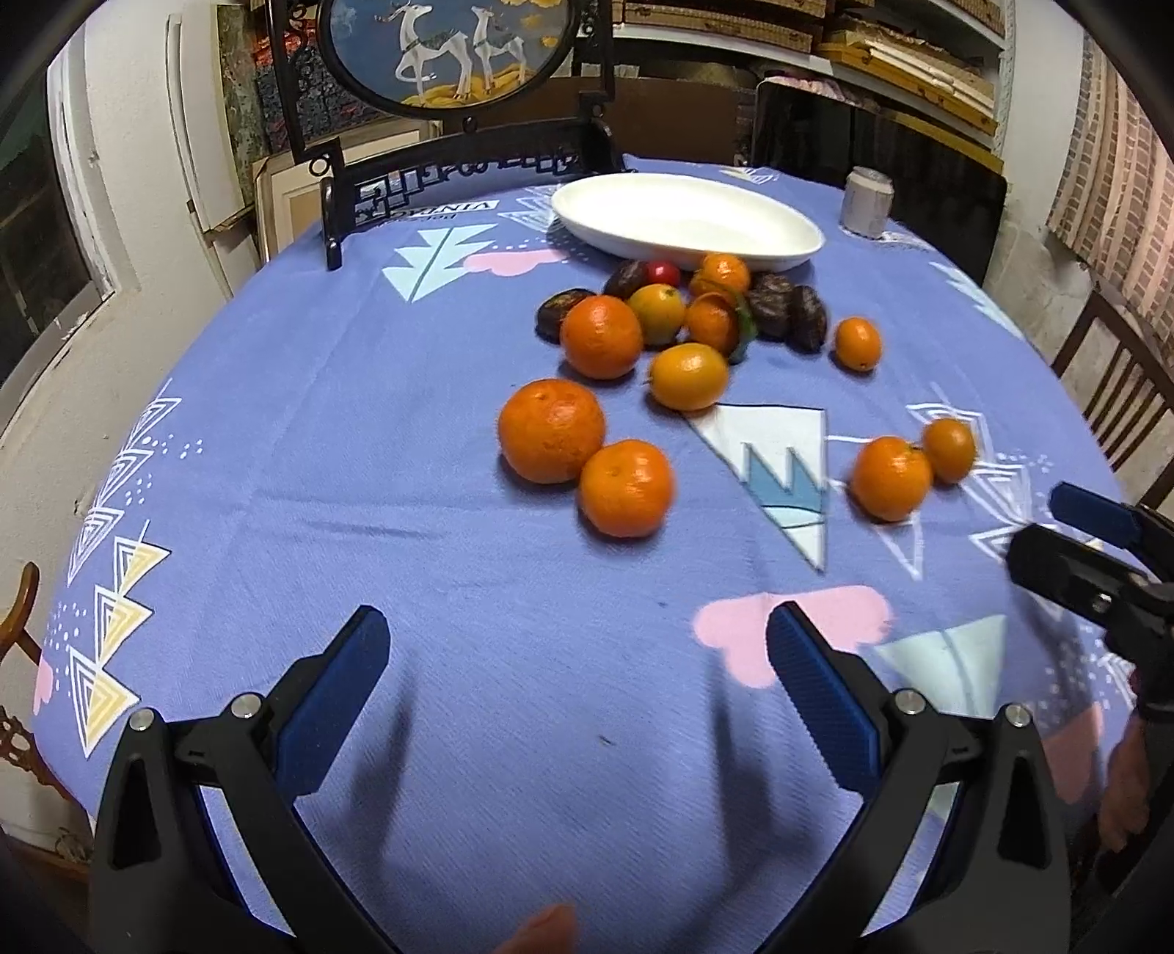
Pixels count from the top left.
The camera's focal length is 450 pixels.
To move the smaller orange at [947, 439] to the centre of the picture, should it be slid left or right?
left
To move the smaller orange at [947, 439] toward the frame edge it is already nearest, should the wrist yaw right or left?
left
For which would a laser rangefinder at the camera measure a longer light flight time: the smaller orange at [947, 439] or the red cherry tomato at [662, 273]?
the red cherry tomato
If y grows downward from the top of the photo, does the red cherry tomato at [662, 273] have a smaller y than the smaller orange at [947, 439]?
yes
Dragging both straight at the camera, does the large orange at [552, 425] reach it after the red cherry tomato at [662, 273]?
no
